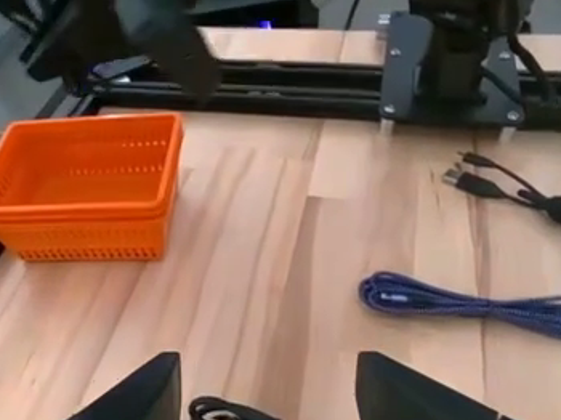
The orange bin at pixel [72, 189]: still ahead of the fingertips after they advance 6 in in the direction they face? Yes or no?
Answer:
Yes.
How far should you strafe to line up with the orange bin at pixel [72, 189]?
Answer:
Left: 15.1 cm.
